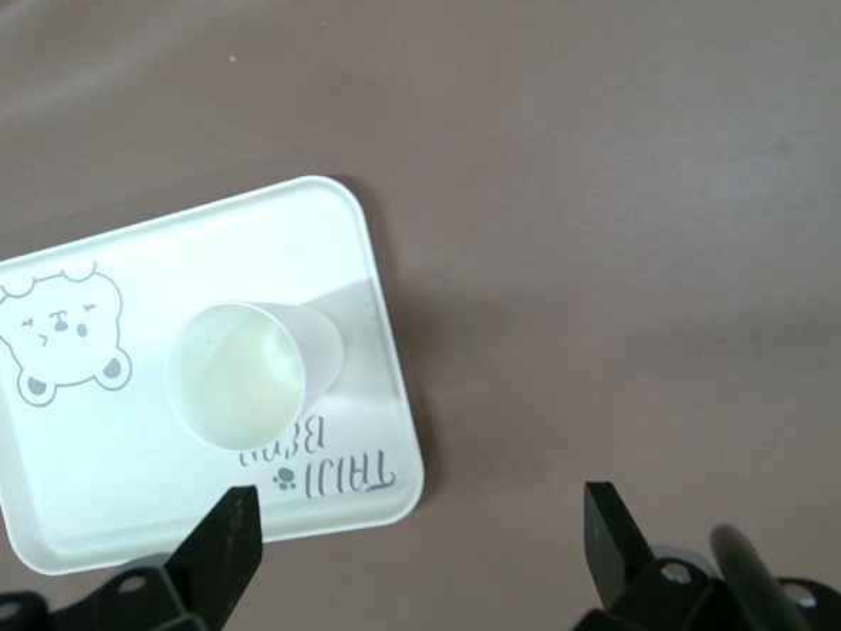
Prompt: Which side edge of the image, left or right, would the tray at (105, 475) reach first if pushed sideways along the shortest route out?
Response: left

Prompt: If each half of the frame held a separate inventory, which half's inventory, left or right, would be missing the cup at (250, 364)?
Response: right

